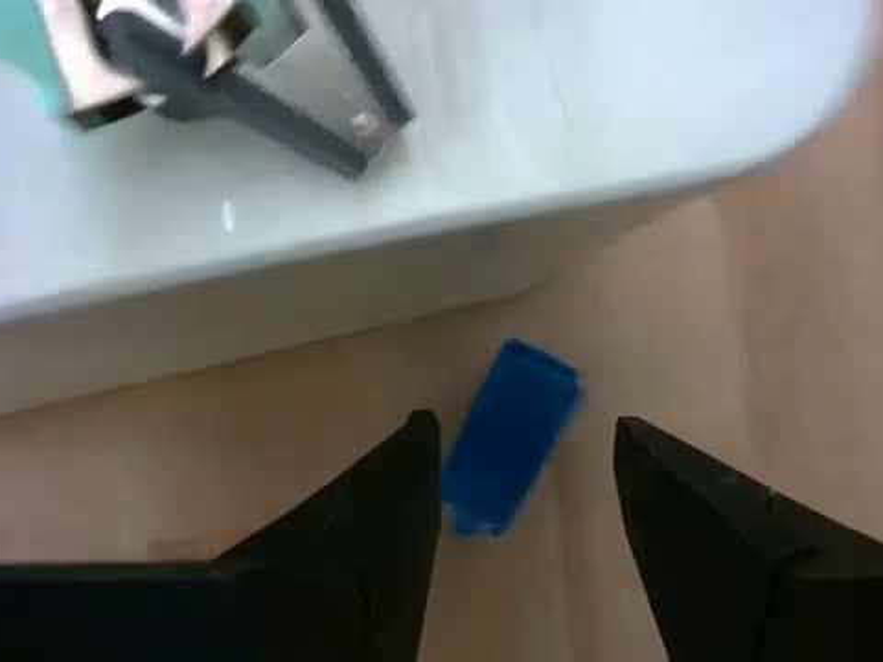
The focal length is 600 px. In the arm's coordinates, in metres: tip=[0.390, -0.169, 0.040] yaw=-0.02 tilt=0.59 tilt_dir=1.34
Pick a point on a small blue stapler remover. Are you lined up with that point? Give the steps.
Small blue stapler remover: pixel (508, 436)
Spot straight below the gripper: (504, 448)
Gap right in the picture ~ 0.002 m
Gap up in the picture ~ 0.002 m
Picture right, in the arm's axes = (cos(yaw), sin(yaw)) = (cos(-0.02), sin(-0.02)) = (1.000, -0.020)
Picture up, in the arm's axes = (-sin(yaw), cos(yaw)) = (0.020, 1.000)
Move = gap right * picture right + gap up * picture up = 0.002 * (1.000, -0.020) + 0.002 * (0.020, 1.000) = (0.002, 0.002) m
New position = tip + move = (0.390, -0.169) + (0.002, 0.002) = (0.392, -0.167) m
Length of the move = sqrt(0.002**2 + 0.002**2) = 0.003 m
Lined up (within 0.02 m)? 0.003 < 0.02, so yes
